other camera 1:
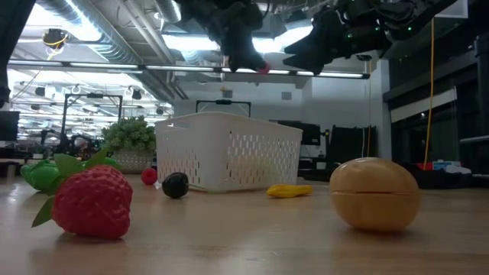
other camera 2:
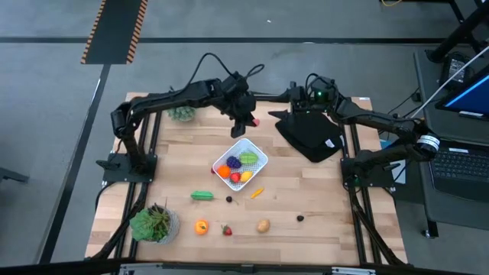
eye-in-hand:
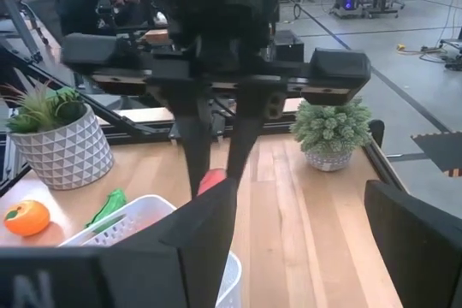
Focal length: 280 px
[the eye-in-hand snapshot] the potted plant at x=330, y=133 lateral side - Right.
